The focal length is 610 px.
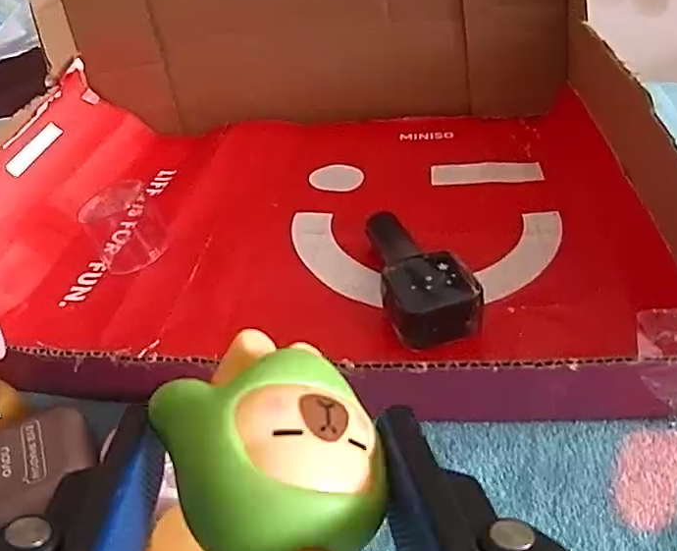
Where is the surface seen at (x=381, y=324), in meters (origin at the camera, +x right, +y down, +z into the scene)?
(0.018, 0.020, 0.246)

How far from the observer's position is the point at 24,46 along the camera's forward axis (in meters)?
1.027

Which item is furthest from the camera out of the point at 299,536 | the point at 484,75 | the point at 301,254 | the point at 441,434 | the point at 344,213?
the point at 484,75

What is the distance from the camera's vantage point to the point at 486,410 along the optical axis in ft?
0.633

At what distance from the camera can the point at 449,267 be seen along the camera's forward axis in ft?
0.777

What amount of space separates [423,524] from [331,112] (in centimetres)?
35.7

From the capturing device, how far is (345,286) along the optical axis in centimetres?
26.8

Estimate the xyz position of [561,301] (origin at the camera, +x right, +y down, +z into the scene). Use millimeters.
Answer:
(94, 11, 241)

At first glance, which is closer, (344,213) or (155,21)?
(344,213)

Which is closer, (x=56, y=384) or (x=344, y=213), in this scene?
(x=56, y=384)

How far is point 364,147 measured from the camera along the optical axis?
38.1cm

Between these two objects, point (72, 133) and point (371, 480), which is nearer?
point (371, 480)

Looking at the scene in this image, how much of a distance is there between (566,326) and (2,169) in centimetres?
32.6

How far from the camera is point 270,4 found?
0.367 metres

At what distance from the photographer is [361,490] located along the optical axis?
0.316ft

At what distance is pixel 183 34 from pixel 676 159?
0.327 meters

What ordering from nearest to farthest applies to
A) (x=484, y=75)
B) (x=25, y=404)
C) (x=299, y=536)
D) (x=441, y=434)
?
(x=299, y=536) < (x=441, y=434) < (x=25, y=404) < (x=484, y=75)

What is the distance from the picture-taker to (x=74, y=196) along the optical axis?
35.0 cm

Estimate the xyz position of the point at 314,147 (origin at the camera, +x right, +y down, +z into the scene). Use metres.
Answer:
(-0.015, -0.083, 0.386)

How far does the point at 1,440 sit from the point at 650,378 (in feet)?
0.734

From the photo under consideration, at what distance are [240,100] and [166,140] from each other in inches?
2.63

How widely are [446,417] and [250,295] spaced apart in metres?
0.109

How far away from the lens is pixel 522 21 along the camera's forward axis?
0.349 metres
